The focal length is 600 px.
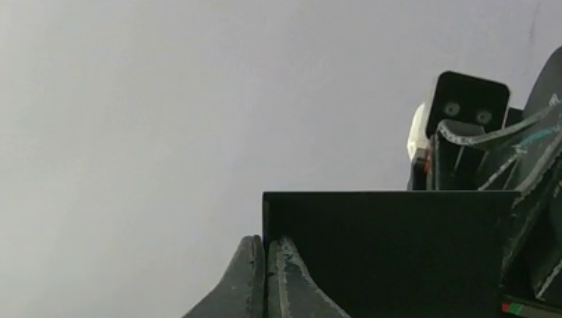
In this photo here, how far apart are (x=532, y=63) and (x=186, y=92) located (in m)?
0.392

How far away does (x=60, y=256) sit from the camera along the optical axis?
28.68 inches

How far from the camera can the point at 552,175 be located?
192 millimetres

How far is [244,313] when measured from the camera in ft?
0.306

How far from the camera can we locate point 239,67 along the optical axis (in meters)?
0.693

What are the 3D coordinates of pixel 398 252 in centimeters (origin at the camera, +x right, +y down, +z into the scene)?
(3.0, 2.4, 15.2)

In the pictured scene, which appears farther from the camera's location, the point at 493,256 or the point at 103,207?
the point at 103,207

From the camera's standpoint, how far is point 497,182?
8.89 inches

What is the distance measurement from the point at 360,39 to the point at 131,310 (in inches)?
16.72

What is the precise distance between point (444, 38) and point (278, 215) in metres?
0.576

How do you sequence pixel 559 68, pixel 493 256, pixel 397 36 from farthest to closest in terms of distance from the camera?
pixel 397 36 → pixel 559 68 → pixel 493 256

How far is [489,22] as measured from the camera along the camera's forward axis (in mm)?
673

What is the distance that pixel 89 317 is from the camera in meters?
0.735

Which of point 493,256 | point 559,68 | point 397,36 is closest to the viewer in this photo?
point 493,256

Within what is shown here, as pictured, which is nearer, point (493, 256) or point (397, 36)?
point (493, 256)

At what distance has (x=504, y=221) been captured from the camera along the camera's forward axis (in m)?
0.151

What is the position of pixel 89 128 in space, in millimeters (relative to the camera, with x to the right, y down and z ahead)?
(-227, -36, 709)

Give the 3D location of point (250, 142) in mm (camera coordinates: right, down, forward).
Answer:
(-36, -19, 701)

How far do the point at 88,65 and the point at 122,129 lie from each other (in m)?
0.084

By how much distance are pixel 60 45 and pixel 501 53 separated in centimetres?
50.4

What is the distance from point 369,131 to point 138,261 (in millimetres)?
319

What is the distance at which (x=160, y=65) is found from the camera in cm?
69.7
